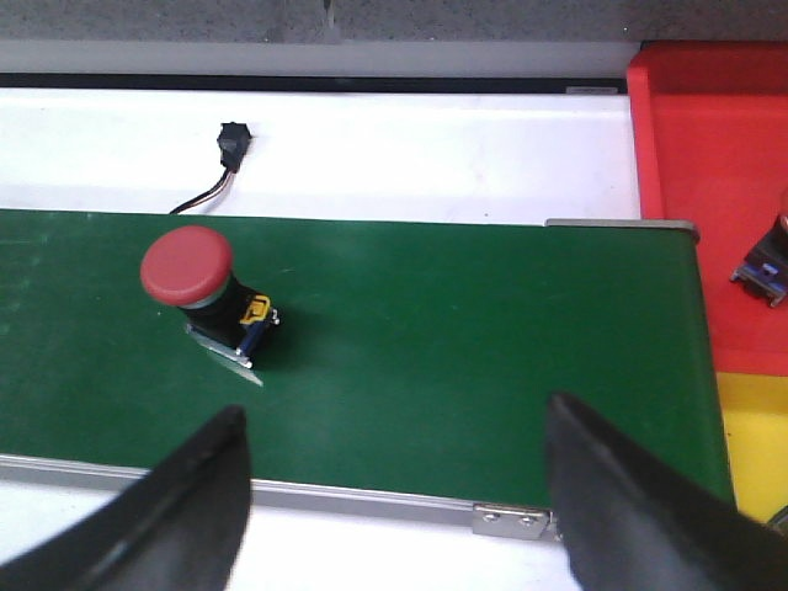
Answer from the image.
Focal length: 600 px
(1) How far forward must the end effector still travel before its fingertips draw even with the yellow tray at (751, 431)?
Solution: Roughly 18.2 centimeters.
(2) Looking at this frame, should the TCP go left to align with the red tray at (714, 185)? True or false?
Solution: False.
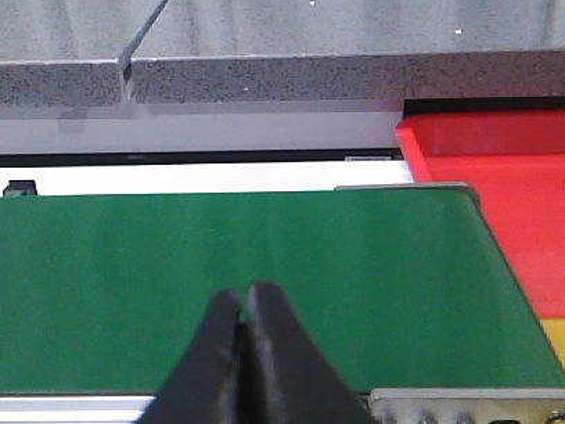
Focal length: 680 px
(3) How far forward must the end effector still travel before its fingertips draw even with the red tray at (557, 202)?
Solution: Roughly 35.1 centimeters.
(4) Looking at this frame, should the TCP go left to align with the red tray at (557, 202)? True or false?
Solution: False.
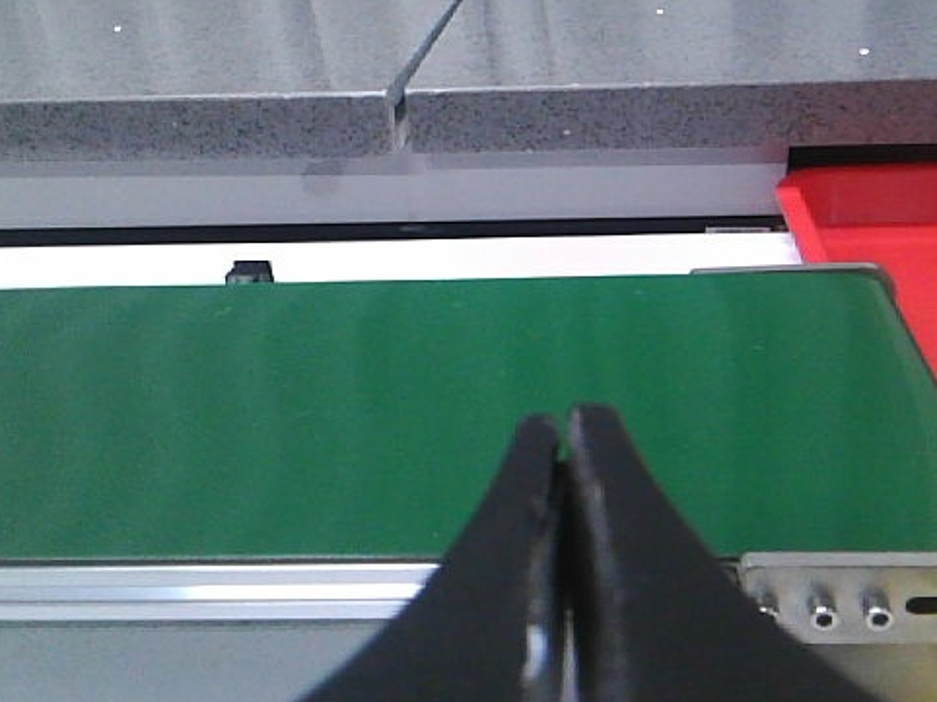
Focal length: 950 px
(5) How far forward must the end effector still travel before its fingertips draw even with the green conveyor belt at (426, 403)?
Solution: Roughly 17.8 centimeters.
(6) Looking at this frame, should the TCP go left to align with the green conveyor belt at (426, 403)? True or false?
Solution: True.
